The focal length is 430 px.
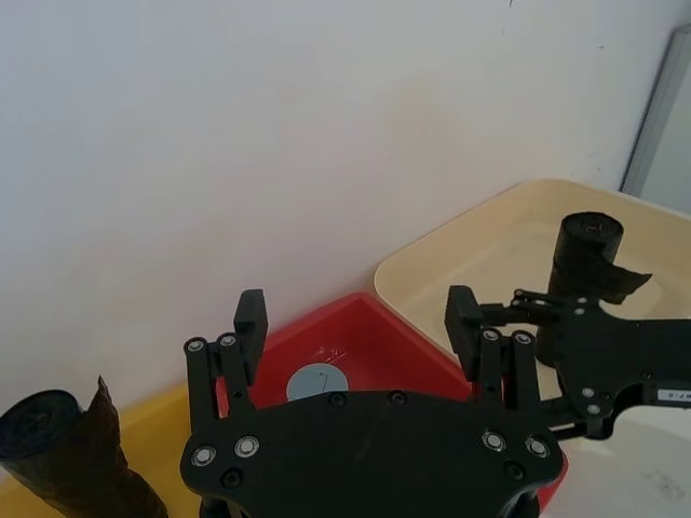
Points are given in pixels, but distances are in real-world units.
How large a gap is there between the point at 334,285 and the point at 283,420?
0.35m

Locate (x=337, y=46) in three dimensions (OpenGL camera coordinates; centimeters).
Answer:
(-0.6, 17.2, -34.1)

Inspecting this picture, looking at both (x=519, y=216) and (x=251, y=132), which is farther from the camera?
(x=519, y=216)

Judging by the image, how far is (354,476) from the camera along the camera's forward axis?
0.327ft

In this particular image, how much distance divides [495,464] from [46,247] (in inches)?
10.93

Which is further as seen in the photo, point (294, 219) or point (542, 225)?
point (542, 225)

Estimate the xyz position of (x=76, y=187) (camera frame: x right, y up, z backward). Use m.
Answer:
(-0.166, 0.045, -0.260)

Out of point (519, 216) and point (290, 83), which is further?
point (519, 216)

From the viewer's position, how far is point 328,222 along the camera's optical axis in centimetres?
41.8

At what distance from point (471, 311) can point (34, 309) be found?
0.878ft

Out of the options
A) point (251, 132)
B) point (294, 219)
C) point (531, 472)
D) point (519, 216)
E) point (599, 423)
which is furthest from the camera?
point (519, 216)

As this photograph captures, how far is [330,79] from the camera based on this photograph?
1.153ft

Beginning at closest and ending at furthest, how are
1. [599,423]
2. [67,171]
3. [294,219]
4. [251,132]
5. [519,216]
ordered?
[599,423]
[67,171]
[251,132]
[294,219]
[519,216]

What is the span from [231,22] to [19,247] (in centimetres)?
19.5

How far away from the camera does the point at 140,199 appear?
289 millimetres

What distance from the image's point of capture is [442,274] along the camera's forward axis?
0.57 metres

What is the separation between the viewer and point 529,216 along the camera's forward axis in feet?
2.10

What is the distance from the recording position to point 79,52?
23.6 centimetres

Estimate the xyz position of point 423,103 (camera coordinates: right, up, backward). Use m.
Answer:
(0.081, 0.160, -0.430)

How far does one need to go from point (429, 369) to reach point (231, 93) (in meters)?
0.28

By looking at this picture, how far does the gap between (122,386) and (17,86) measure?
220mm

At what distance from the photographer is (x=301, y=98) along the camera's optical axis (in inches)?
13.44

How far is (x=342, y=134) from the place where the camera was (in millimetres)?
384
